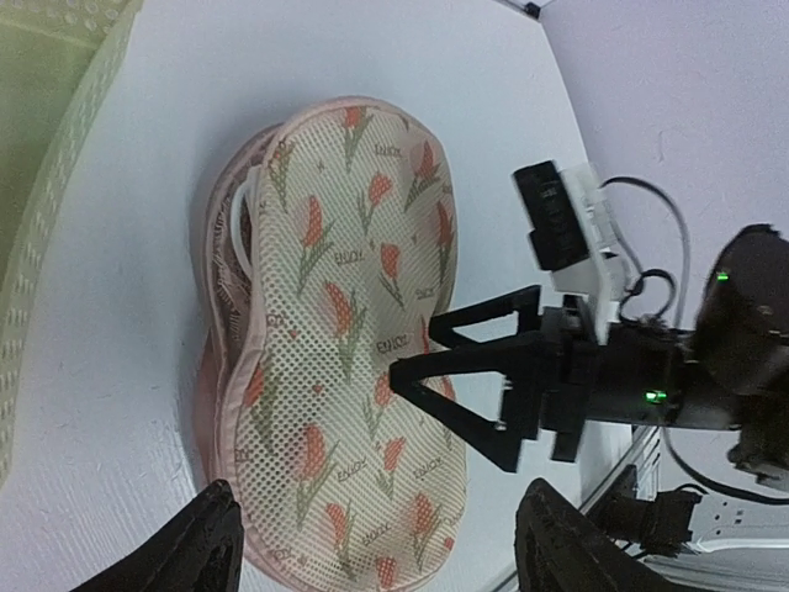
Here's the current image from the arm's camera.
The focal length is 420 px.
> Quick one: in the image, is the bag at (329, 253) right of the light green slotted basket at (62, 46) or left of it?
Right
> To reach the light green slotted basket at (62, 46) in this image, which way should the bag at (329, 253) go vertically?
Up
